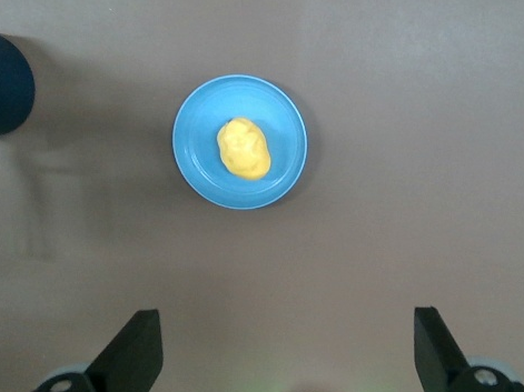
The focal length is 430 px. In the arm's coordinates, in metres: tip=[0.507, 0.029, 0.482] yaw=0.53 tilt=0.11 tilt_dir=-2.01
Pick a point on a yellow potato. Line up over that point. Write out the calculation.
Yellow potato: pixel (245, 157)
Spot straight below the gripper: (334, 142)
Offset right in the picture ≈ -0.122 m
Offset up in the picture ≈ -0.012 m
Picture right, in the arm's axes = (cos(yaw), sin(yaw)) = (cos(0.53), sin(0.53)) = (0.863, 0.506)
Picture up, in the arm's axes = (-sin(yaw), cos(yaw)) = (-0.506, 0.863)
Move = offset right × picture right + offset up × picture up = -0.122 × (0.863, 0.506) + (-0.012) × (-0.506, 0.863) = (-0.099, -0.072) m
Goal = tip + move = (0.507, 0.029) + (-0.099, -0.072) = (0.408, -0.043) m
Distance to move = √((-0.099)² + (-0.072)²) = 0.122 m
Lined up before moving (within 0.02 m)? 0.122 ≥ 0.02, so no
